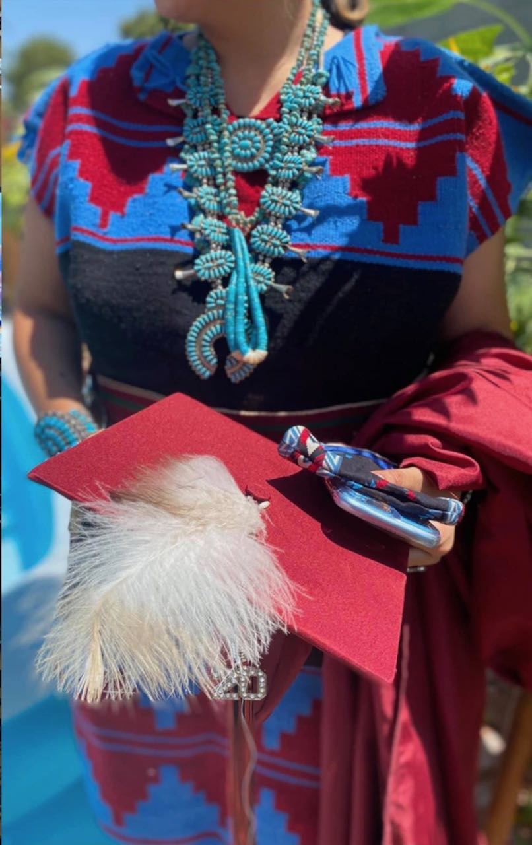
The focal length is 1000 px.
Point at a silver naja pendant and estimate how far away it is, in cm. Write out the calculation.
Location: (208, 338)
Endpoints: (208, 293), (233, 383)
Size in pixels = √((233 − 208)² + (383 − 293)²) = 93 px
Real size ≈ 9.1 cm
Depth = focal length × real size ÷ size in pixels = 1000 × 9.1 ÷ 93 = 97.8 cm
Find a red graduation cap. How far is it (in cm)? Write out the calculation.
Location: (296, 523)
Endpoints: (115, 424), (402, 612)
Size in pixels = √((402 − 115)² + (612 − 424)²) = 343 px
Real size ≈ 27.5 cm
Depth = focal length × real size ÷ size in pixels = 1000 × 27.5 ÷ 343 = 80.2 cm
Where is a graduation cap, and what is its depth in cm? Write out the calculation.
Location: (290, 531)
Endpoints: (30, 475), (402, 591)
Size in pixels = √((402 − 30)² + (591 − 475)²) = 390 px
Real size ≈ 30.0 cm
Depth = focal length × real size ÷ size in pixels = 1000 × 30.0 ÷ 390 = 76.9 cm
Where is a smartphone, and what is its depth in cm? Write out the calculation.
Location: (381, 515)
Endpoints: (323, 479), (438, 543)
Size in pixels = √((438 − 323)² + (543 − 479)²) = 132 px
Real size ≈ 10.4 cm
Depth = focal length × real size ÷ size in pixels = 1000 × 10.4 ÷ 132 = 78.8 cm
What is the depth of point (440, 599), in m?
1.011
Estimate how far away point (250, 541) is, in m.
0.757
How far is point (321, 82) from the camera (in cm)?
98.5
